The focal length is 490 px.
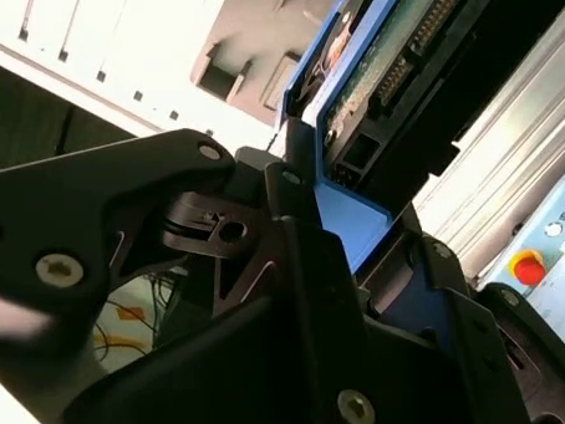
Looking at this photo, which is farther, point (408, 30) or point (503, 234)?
point (503, 234)

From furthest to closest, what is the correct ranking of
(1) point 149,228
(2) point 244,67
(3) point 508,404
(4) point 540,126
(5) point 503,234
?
(5) point 503,234, (4) point 540,126, (2) point 244,67, (1) point 149,228, (3) point 508,404

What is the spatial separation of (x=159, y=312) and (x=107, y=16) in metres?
1.259

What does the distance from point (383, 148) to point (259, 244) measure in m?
0.041

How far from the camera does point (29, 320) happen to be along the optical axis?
65 millimetres

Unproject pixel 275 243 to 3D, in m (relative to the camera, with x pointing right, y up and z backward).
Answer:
(-0.001, -0.006, -0.097)

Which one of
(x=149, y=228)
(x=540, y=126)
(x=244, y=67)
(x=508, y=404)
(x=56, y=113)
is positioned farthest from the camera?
(x=56, y=113)

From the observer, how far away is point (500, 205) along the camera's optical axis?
20.96 inches

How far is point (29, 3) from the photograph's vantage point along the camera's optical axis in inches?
18.25

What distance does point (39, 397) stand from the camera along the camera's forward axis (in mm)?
65

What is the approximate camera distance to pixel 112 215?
86mm

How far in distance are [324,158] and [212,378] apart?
8.3 centimetres

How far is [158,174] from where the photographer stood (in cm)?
9.6

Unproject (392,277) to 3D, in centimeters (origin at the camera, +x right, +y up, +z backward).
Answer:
(2.9, -1.7, -12.7)

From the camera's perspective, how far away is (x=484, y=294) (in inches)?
4.80

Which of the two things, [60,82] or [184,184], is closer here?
[184,184]

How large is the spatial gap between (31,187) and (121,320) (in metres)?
1.661

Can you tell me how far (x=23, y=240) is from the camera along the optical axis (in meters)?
0.071

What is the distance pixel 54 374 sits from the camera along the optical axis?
0.224ft

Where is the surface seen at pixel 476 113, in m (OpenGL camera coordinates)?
(0.047, 0.024, -0.118)

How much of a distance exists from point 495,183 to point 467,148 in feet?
0.181

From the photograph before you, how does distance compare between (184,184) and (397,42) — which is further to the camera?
(397,42)

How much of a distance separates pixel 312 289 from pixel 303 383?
0.059 ft
